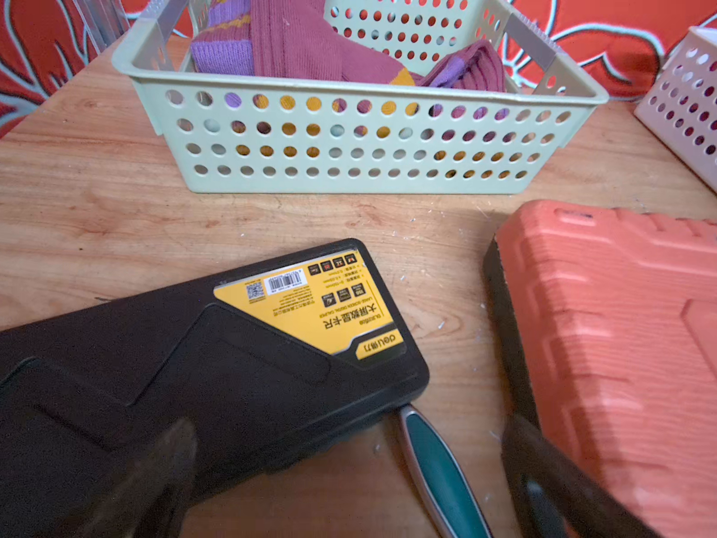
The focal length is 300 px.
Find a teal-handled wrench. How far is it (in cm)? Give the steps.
Pixel: (432, 464)
Endpoints: (416, 487), (459, 466)
Apparent span = sqrt((459 - 416)^2 + (487 - 466)^2) = 48 px
Real span ≈ 2.0 cm
Distance = focal length * real span / apparent span = 300 * 2.0 / 48 = 12.5 cm
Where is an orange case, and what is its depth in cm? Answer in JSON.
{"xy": [641, 296], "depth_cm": 13.7}
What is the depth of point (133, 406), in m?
0.119
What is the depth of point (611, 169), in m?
0.296
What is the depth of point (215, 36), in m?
0.231
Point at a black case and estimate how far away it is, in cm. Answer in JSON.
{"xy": [32, 400], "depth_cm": 11.7}
